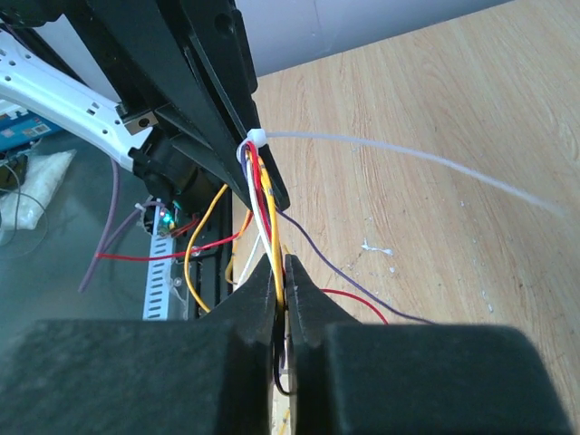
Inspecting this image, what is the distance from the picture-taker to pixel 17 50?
390 mm

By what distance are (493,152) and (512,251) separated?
14.1cm

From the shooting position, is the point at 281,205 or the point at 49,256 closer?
the point at 281,205

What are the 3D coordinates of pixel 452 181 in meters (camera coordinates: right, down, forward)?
(0.211, -0.050, 0.465)

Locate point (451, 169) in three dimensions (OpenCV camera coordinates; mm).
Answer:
(213, -68, 473)

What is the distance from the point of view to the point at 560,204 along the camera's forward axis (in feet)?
1.35

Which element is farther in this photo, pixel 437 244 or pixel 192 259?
pixel 192 259

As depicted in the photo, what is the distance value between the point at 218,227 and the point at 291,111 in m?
0.24

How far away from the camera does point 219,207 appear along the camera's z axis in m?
0.54

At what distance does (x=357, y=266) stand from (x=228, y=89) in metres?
0.33

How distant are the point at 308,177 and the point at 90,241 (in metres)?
0.38

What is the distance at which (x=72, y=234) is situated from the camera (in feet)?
2.02

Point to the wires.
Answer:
[270,208]

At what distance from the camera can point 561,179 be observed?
425 millimetres

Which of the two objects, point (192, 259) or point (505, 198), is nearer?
point (505, 198)

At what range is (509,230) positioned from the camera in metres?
0.41

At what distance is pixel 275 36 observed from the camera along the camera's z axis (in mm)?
676

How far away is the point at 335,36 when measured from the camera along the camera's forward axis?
0.69 meters
